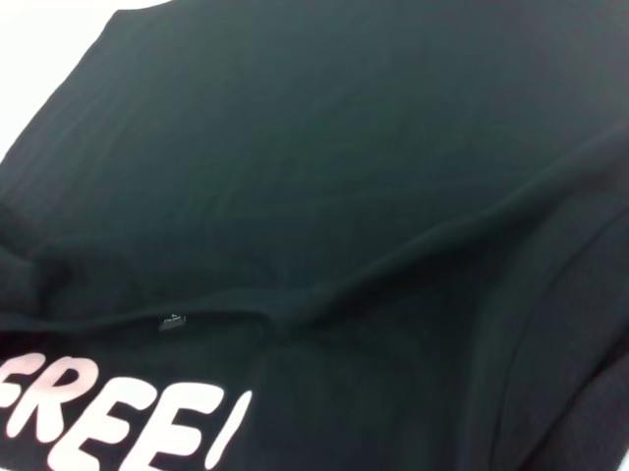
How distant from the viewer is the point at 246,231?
1.123 feet

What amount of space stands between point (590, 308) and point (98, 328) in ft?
0.817

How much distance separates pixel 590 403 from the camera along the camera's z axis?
218 mm

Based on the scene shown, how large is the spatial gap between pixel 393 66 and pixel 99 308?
237 mm

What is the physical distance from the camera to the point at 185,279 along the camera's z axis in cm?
33.5

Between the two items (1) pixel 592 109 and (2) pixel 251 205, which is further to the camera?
(2) pixel 251 205

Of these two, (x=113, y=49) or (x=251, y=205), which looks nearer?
(x=251, y=205)

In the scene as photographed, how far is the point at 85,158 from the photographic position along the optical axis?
47.1cm

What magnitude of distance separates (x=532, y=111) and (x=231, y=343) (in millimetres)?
197

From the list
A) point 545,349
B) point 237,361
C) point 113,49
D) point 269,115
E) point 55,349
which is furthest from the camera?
point 113,49

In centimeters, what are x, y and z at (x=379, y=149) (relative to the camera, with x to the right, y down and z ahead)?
(3.4, -5.0, 34.3)

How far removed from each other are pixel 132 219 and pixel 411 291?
0.680ft

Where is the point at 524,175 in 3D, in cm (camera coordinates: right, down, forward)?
(9.9, -3.0, 29.0)

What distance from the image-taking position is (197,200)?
1.244 feet

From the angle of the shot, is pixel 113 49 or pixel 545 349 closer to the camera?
pixel 545 349

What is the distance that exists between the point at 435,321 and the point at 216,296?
0.120 meters

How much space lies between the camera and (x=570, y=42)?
1.110 feet

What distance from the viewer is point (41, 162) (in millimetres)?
497

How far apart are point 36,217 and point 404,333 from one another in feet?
1.015

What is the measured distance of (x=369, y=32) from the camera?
0.428 meters

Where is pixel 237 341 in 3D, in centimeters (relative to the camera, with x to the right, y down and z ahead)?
(-4.0, 5.1, 28.7)

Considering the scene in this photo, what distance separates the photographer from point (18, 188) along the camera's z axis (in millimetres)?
483

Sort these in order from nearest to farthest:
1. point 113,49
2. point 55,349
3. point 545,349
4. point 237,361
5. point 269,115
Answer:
1. point 545,349
2. point 237,361
3. point 55,349
4. point 269,115
5. point 113,49
